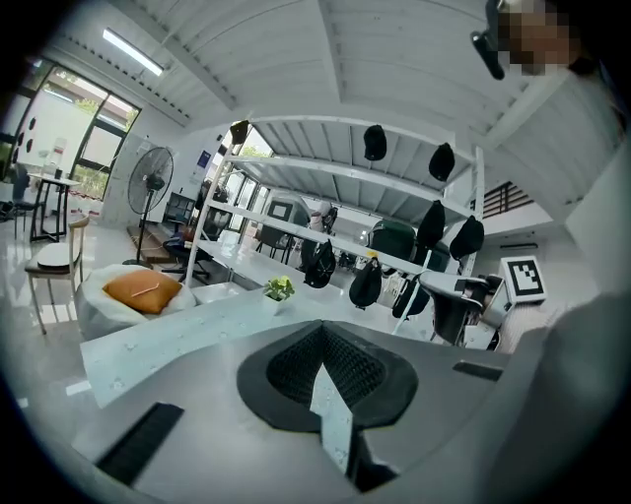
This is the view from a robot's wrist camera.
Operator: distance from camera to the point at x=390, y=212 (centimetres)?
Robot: 120.4 centimetres
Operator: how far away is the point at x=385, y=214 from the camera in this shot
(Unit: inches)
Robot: 51.5 inches
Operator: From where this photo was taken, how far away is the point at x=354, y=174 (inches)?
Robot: 31.3 inches
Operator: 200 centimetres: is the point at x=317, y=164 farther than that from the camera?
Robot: no
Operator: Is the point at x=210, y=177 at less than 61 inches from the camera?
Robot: no
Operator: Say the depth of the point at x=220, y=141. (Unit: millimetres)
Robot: 3358 millimetres
